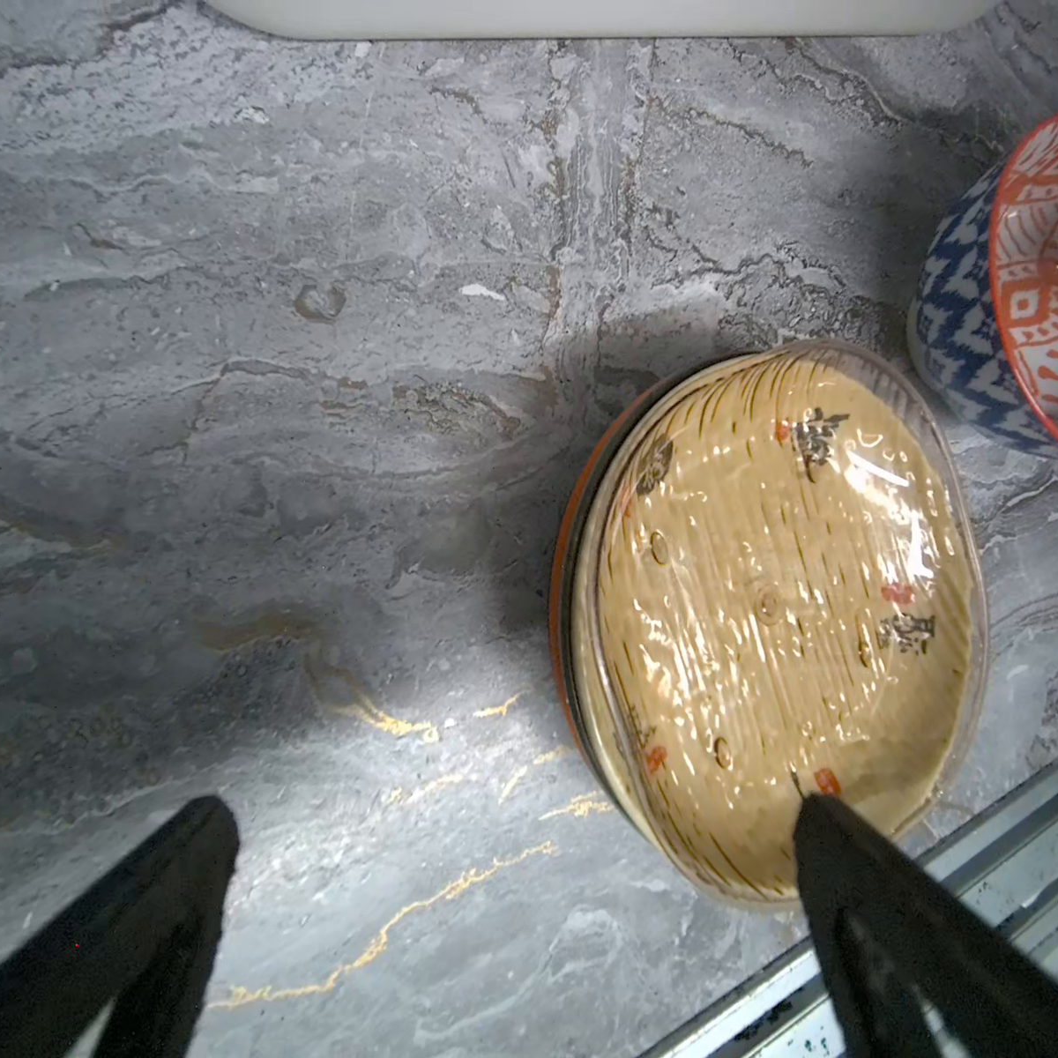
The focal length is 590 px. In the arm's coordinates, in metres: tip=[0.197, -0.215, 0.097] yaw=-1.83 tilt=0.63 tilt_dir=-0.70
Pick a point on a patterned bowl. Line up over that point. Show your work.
Patterned bowl: pixel (1056, 354)
Spot straight below the gripper: (421, 705)
Error right in the image ≈ 0.253 m
Error up in the image ≈ 0.119 m
Image right, in the arm's axes = (cos(yaw), sin(yaw)) = (cos(-1.83), sin(-1.83)) = (-0.256, -0.967)
Image up, in the arm's axes = (-sin(yaw), cos(yaw)) = (0.967, -0.256)
Move = error right · image right + error up · image up = 0.253 · (-0.256, -0.967) + 0.119 · (0.967, -0.256) = (0.050, -0.275) m
New position = tip + move = (0.197, -0.215) + (0.050, -0.275) = (0.247, -0.490) m
Distance to move = √(0.050² + (-0.275)²) = 0.280 m
Lined up before the move (within 0.02 m)? 0.280 ≥ 0.02, so no
